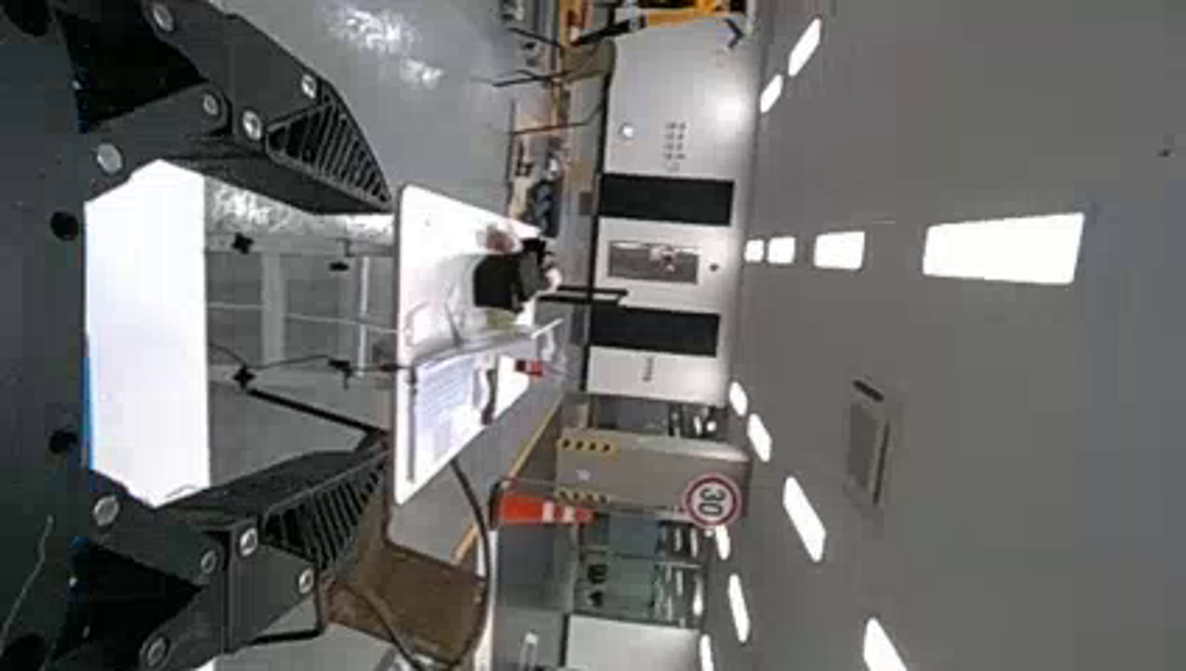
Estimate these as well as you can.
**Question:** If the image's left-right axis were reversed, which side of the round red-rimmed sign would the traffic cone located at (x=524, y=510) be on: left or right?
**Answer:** right

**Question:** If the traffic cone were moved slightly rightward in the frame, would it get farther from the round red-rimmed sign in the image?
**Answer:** no

